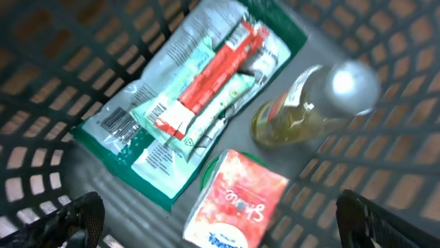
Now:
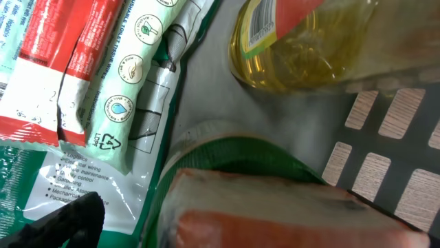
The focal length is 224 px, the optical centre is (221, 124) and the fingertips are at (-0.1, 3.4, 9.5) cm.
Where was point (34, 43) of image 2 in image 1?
[183, 97]
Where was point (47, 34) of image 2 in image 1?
[189, 95]
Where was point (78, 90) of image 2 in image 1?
[191, 117]
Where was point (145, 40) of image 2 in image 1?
[219, 107]
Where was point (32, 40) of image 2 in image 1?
[183, 96]
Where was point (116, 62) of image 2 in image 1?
[206, 112]
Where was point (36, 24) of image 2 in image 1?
[187, 91]
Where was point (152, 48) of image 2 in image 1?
[220, 111]
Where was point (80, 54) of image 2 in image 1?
[197, 105]
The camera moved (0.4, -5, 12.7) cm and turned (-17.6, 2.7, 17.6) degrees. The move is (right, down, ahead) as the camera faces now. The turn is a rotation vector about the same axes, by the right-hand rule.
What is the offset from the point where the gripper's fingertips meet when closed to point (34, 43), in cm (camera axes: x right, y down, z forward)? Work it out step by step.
Same point in image 1: (183, 97)
Lens distortion: small
Without the rotation = (183, 97) rotated by (17.6, -2.7, -17.6) degrees = (150, 39)
Parallax in x = 150 − 34 = 116 px
Pixels from centre = 150 − 221 = -71 px
Depth = (focal length × move right − pixels from centre × move ahead) ÷ parallax = (224 × 0.4 − (-71) × 12.7) ÷ 116 = (89.6 − (-901.7)) ÷ 116 = 991.3 ÷ 116 = 8.5 cm
Right of the camera = (x − centre x) × depth ÷ focal length = (34 − 221) × 8.5 ÷ 224 = -7.1 cm
Down from the camera = (y − centre y) × depth ÷ focal length = (43 − 124) × 8.5 ÷ 224 = -3.1 cm
From the fingertips = (right, down, depth) − fingertips = (-7.1, -3.1, 8.5) − (-0.1, 3.4, 9.5) = (-7.0, -6.5, -1.0) cm
Between the fingers? no
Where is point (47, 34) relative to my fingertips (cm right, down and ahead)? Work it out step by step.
Same point in image 1: (189, 95)
Lens distortion: small
Without the rotation = (189, 95) rotated by (17.6, -2.7, -17.6) degrees = (156, 35)
Parallax in x = 156 − 47 = 109 px
Pixels from centre = 156 − 221 = -65 px
Depth = (focal length × move right − pixels from centre × move ahead) ÷ parallax = (224 × 0.4 − (-65) × 12.7) ÷ 109 = (89.6 − (-825.5)) ÷ 109 = 915.1 ÷ 109 = 8.4 cm
Right of the camera = (x − centre x) × depth ÷ focal length = (47 − 221) × 8.4 ÷ 224 = -6.5 cm
Down from the camera = (y − centre y) × depth ÷ focal length = (34 − 124) × 8.4 ÷ 224 = -3.4 cm
From the fingertips = (right, down, depth) − fingertips = (-6.5, -3.4, 8.4) − (-0.1, 3.4, 9.5) = (-6.4, -6.8, -1.1) cm
Between the fingers? no
